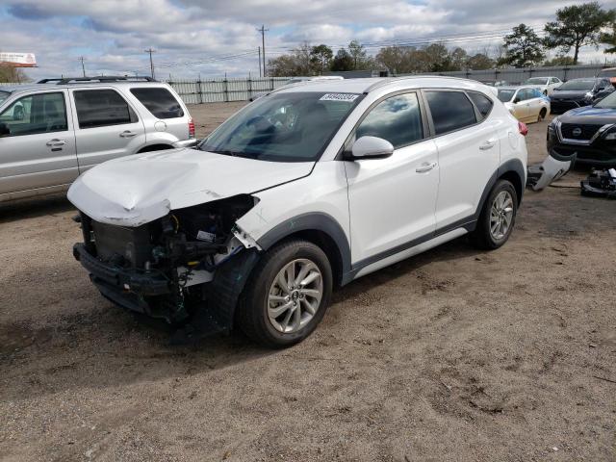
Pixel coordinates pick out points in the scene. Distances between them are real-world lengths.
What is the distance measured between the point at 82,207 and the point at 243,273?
134cm

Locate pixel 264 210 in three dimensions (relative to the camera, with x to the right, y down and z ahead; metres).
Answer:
(-0.29, -0.14, 3.41)

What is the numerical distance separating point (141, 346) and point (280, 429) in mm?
1473

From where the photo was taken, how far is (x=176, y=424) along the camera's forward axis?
3.01 meters

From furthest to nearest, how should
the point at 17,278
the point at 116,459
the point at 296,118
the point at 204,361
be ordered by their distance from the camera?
the point at 17,278 > the point at 296,118 > the point at 204,361 > the point at 116,459

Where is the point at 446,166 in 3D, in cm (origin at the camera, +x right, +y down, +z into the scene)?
(127, -59, 473)

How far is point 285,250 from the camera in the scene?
11.6 ft

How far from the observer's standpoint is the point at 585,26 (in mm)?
62031

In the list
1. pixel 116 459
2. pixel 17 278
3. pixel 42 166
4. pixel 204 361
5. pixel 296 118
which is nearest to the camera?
pixel 116 459

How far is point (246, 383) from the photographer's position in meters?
3.39

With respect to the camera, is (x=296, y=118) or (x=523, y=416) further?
(x=296, y=118)

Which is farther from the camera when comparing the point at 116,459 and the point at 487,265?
the point at 487,265

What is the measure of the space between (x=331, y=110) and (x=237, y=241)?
4.89 ft

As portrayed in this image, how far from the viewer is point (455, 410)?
305cm

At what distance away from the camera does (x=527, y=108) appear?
19047mm

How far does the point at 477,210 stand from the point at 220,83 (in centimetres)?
4337

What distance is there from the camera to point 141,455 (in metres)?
2.77

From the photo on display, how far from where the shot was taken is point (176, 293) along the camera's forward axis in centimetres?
337

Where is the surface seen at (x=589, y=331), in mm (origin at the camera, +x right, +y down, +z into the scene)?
(2143, 766, 3932)

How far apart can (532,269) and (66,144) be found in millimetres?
6563

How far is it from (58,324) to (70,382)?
990 mm

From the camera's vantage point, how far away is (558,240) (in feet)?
20.2

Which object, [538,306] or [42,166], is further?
[42,166]
